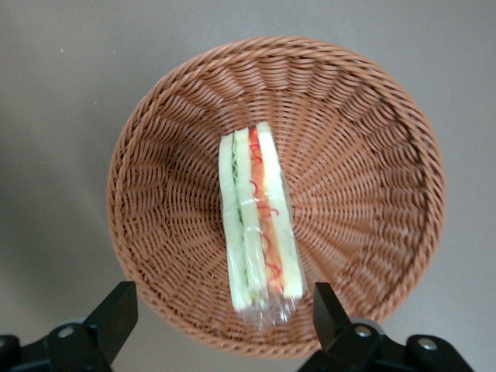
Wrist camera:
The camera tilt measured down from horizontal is 77 deg.
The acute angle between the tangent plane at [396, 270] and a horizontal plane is 59 deg.
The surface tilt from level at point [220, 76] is 51 deg.
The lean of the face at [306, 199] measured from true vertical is 88 deg.
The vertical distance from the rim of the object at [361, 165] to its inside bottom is 0.05 metres.
